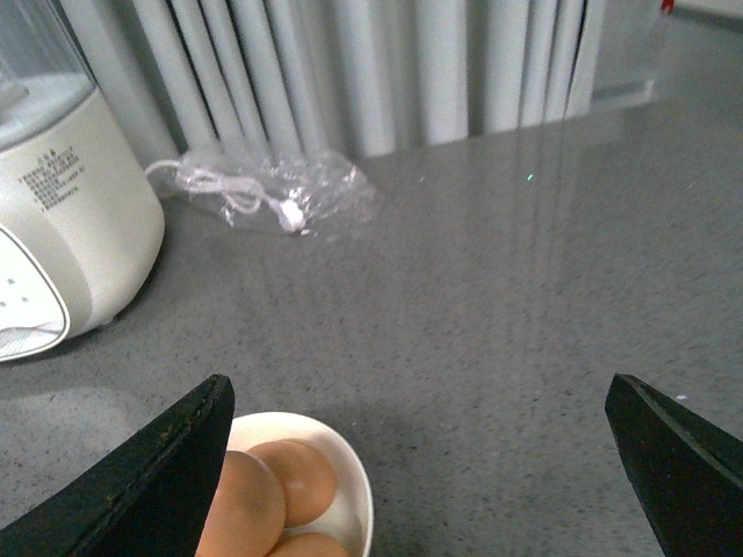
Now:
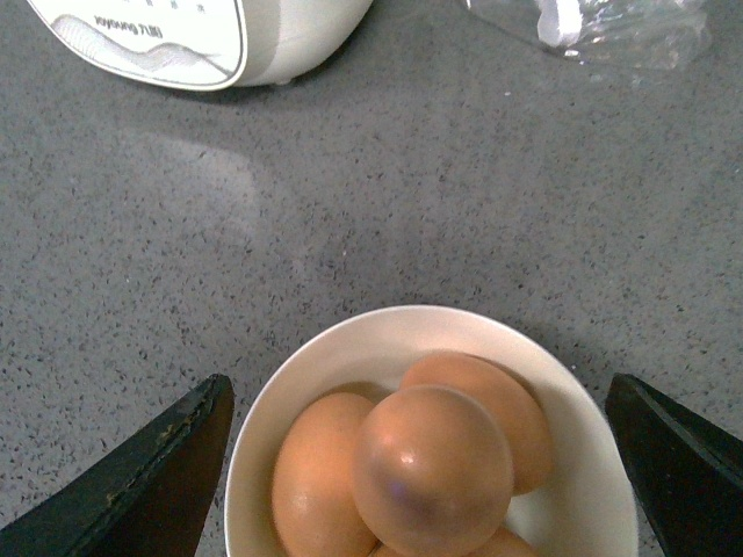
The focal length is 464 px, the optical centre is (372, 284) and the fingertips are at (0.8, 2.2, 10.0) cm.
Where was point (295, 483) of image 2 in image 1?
out of view
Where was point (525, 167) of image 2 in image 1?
[294, 313]
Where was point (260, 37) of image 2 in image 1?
[76, 300]
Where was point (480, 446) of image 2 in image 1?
[259, 483]
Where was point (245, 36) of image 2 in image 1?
[63, 304]
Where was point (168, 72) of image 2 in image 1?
[8, 349]
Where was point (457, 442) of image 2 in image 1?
[246, 484]
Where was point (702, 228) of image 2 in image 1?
[410, 306]
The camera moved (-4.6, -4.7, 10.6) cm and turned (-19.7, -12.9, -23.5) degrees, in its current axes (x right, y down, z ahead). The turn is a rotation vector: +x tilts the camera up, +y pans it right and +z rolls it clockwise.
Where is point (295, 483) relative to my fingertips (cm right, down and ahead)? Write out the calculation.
In image 1: out of view, so can't triangulate
Depth ≈ 14.1 cm
Right of the camera = (x - centre x) × depth / focal length = (295 - 372) × 14.1 / 464 = -2.3 cm
Down from the camera = (y - centre y) × depth / focal length = (483 - 284) × 14.1 / 464 = 6.0 cm
Offset = (right, down, depth) - fingertips = (-2.3, 6.0, 14.1) - (0.8, 2.2, 10.0) = (-3.1, 3.8, 4.1) cm
If I closed now, would that point be between the fingertips? no
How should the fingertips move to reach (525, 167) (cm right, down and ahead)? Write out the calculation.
In image 1: (294, 313)
Lens distortion: small
With the camera's turn undone = (294, 313) rotated by (19.7, 12.9, 23.5) degrees = (424, 141)
Shift in x = 424 - 525 = -101 px
Pixels from centre = 424 - 372 = 52 px
Depth = (focal length × move right - pixels from centre × move ahead) / shift = (464 × (-4.6) - 52 × 10.6) / (-101) = (-2134.4 - 551.2) / (-101) = -2685.6 / (-101) = 26.6 cm
Right of the camera = (x - centre x) × depth / focal length = (525 - 372) × 26.6 / 464 = 8.8 cm
Down from the camera = (y - centre y) × depth / focal length = (167 - 284) × 26.6 / 464 = -6.7 cm
Offset = (right, down, depth) - fingertips = (8.8, -6.7, 26.6) - (0.8, 2.2, 10.0) = (8.0, -8.9, 16.6) cm
If I closed now, would that point be between the fingertips? no
